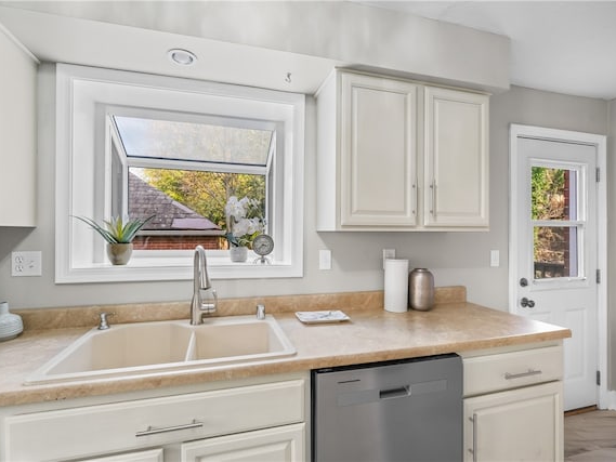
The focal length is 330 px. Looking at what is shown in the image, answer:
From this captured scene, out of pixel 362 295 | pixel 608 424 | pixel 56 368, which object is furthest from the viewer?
pixel 608 424

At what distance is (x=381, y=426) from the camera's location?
116cm

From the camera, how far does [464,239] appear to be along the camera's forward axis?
215cm

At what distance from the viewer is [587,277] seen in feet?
8.34

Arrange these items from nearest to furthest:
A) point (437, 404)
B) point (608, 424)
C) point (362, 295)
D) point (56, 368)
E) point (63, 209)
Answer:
1. point (56, 368)
2. point (437, 404)
3. point (63, 209)
4. point (362, 295)
5. point (608, 424)

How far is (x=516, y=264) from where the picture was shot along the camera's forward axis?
7.51ft

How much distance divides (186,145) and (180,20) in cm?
72

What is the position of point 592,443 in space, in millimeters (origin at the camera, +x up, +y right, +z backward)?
(-1357, 1819, -2171)

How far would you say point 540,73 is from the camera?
2162mm

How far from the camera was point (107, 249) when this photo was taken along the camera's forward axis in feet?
5.14

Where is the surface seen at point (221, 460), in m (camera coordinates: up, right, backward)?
(-0.71, -0.27, -1.03)

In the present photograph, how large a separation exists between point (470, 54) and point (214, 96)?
1.32m

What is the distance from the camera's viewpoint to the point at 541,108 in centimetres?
240

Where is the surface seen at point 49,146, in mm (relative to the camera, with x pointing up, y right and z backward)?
(382, -1170, -1469)

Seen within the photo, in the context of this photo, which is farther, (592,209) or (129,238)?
(592,209)

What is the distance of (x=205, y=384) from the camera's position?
1027mm

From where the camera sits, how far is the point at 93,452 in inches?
36.4

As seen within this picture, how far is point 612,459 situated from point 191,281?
8.75 ft

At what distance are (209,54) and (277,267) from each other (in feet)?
3.44

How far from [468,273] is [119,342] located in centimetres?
200

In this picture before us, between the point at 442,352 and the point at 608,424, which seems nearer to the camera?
the point at 442,352

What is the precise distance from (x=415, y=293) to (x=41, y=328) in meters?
1.78

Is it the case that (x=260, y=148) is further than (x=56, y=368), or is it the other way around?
(x=260, y=148)
